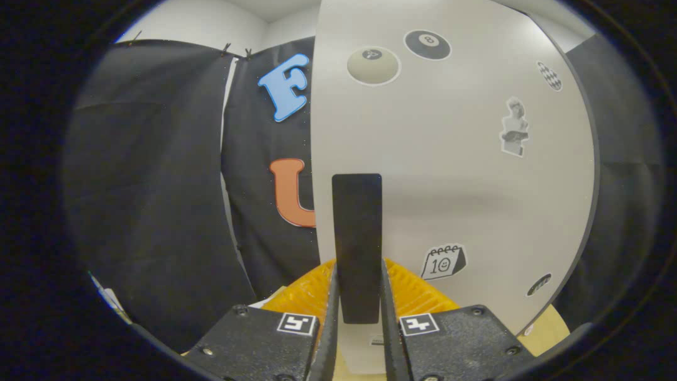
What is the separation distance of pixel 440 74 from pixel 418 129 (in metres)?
0.071

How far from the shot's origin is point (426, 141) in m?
0.147

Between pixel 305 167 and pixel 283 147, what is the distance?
151 mm

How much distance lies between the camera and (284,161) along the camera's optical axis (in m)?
0.812

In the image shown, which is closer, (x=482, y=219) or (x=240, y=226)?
(x=482, y=219)

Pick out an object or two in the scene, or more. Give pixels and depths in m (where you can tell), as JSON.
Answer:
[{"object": "black cloth booth wall", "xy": [157, 205]}, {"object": "tall black handle", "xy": [357, 230]}, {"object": "white shoe cabinet door", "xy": [452, 161], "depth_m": 0.146}]

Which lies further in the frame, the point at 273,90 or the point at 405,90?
the point at 273,90

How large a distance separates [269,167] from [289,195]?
17.5 centimetres

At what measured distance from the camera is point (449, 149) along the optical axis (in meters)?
0.146

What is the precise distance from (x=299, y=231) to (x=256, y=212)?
0.769 ft

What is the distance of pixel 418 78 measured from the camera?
0.461 ft

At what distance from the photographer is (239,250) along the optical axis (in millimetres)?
911

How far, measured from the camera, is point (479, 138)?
14.0cm

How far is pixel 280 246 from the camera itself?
2.780ft

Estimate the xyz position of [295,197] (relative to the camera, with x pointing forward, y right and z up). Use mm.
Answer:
(807, -173, -31)

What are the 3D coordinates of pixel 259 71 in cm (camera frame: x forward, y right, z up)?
(81.2, -42.8, 68.8)

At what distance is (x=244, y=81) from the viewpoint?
82.3 cm

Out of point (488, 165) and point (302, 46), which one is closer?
point (488, 165)
